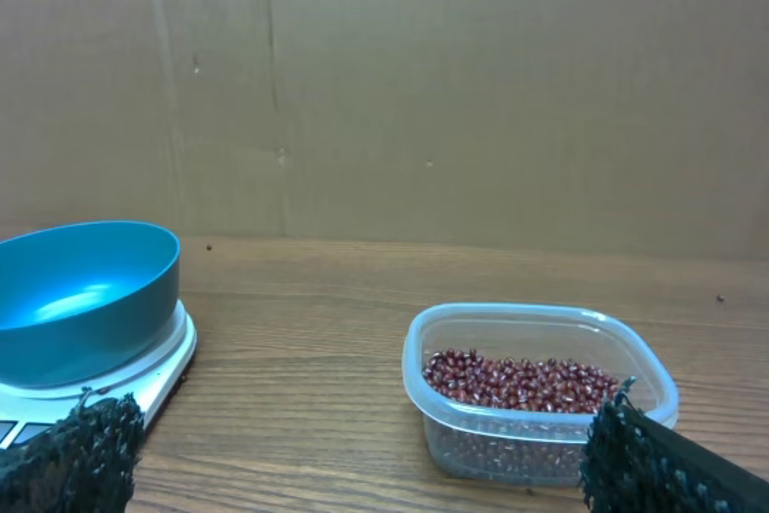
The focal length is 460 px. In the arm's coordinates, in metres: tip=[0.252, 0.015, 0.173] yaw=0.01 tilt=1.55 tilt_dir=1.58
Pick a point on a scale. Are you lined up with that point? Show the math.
Scale: at (151, 374)
Spot straight below the gripper: below the image
Offset right in the image: about -0.163 m
Offset up in the image: about 0.204 m
Image right, in the arm's axes = (cos(yaw), sin(yaw)) = (cos(0.01), sin(0.01)) = (1.000, 0.010)
Image up, in the arm's axes = (-sin(yaw), cos(yaw)) = (-0.010, 1.000)
Move = offset right * image right + offset up * image up = -0.163 * (1.000, 0.010) + 0.204 * (-0.010, 1.000) = (-0.165, 0.202) m
Target = tip + move = (0.252, 0.015) + (-0.165, 0.202) = (0.087, 0.217) m
Distance to move = sqrt((-0.165)^2 + 0.202^2) = 0.261 m
Lined up (within 0.02 m)? 0.261 >= 0.02, so no
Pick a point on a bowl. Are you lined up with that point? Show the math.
Bowl: at (53, 298)
Spot straight below the gripper: below the image
Offset right in the image: about -0.271 m
Offset up in the image: about 0.269 m
Image right, in the arm's axes = (cos(yaw), sin(yaw)) = (cos(0.01), sin(0.01)) = (1.000, 0.010)
Image up, in the arm's axes = (-sin(yaw), cos(yaw)) = (-0.010, 1.000)
Move = offset right * image right + offset up * image up = -0.271 * (1.000, 0.010) + 0.269 * (-0.010, 1.000) = (-0.274, 0.266) m
Target = tip + move = (0.252, 0.015) + (-0.274, 0.266) = (-0.022, 0.281) m
Distance to move = sqrt((-0.274)^2 + 0.266^2) = 0.382 m
Lined up (within 0.02 m)? 0.382 >= 0.02, so no
